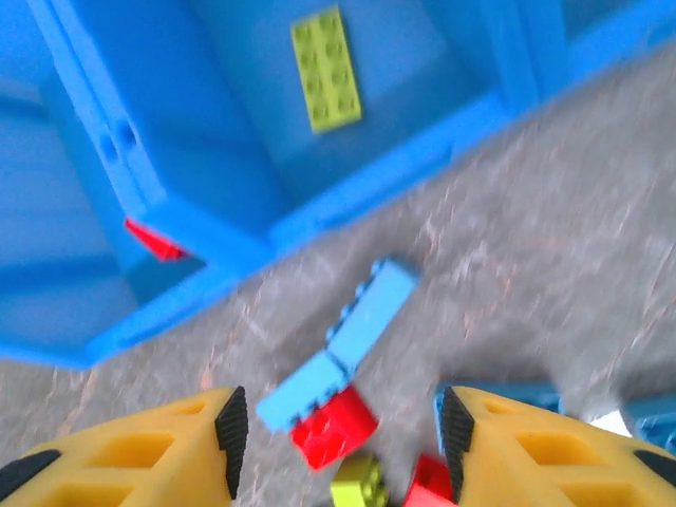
- the blue lego at (383, 295) L/R of the fingertips: Right
- the yellow-green lego at (318, 36) L/R of the fingertips: Left
- the small red lego at (341, 425) camera range: 25.1 cm
- camera-to-blue lego at (383, 295) distance: 22.1 cm
- forward distance from the fingertips along the approach axis to the yellow-green lego at (318, 36): 20.0 cm
- shift to point the jaws at the small red lego at (341, 425): Left by 0.1 cm; down by 13.3 cm
